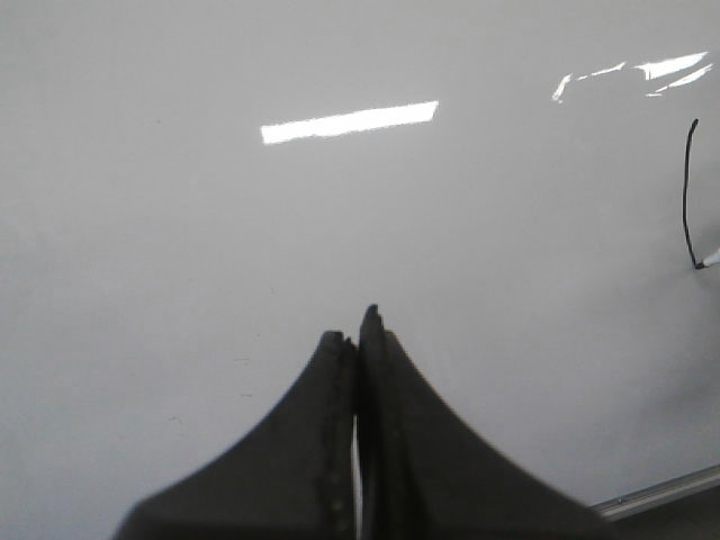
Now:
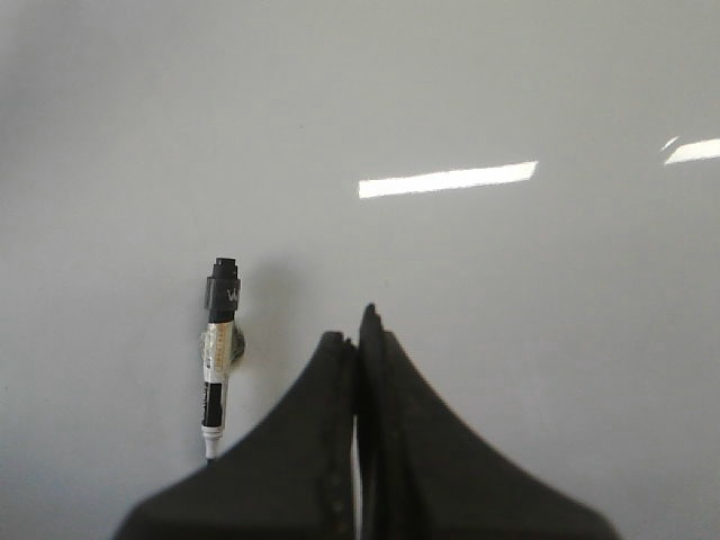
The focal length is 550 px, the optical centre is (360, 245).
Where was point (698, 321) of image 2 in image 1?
[576, 299]
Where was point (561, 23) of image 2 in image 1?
out of view
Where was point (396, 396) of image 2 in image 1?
on the gripper
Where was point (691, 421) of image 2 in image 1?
[572, 393]
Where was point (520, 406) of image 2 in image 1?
hidden
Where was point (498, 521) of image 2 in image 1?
on the gripper
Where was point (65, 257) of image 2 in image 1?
out of view
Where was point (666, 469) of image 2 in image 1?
[551, 440]
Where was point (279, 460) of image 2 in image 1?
on the gripper
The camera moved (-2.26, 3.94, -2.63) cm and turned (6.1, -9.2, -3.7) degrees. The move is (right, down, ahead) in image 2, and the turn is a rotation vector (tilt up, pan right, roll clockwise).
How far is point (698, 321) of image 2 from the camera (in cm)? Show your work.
In image 1: (576, 299)
Lens distortion: small
With the camera's turn undone = (576, 299) rotated by (-6.1, 9.2, 3.7) degrees = (685, 384)
Disparity in y = 384 − 321 = 63 px
Pixels from centre = 384 − 245 = 139 px
Depth = (focal length × move down − pixels from centre × move ahead) ÷ disparity = (550 × 3.94 − 139 × (-2.63)) ÷ 63 = (2167 − (-365.57)) ÷ 63 = 2532.57 ÷ 63 = 40.2 cm
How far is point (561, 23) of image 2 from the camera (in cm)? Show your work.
In image 1: out of view, so can't triangulate
Estimated depth ≈ 39.2 cm
